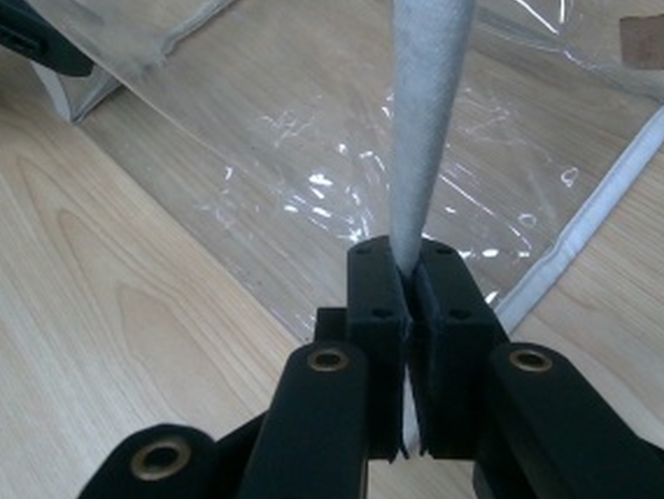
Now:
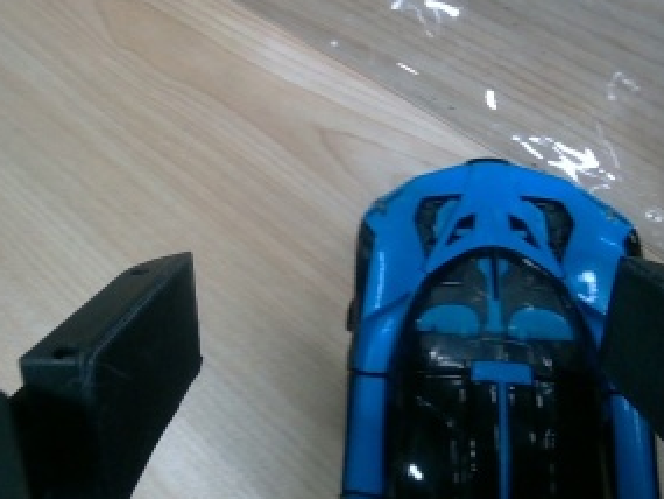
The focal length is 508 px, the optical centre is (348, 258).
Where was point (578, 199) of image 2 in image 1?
out of view
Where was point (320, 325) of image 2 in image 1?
out of view
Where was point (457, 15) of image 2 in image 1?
hidden
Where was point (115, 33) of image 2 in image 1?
[129, 337]
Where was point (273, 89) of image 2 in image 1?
hidden
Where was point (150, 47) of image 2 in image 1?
[160, 366]
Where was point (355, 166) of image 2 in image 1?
out of view
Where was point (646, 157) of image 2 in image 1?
out of view
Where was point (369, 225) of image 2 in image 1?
out of view
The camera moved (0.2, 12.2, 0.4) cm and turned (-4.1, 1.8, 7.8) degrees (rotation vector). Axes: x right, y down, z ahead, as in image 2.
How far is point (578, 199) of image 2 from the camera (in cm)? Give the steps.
Same point in image 1: out of view, so can't triangulate
Depth ≈ 12.7 cm
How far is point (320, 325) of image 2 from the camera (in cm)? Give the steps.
Same point in image 1: out of view, so can't triangulate
Depth ≈ 14.4 cm
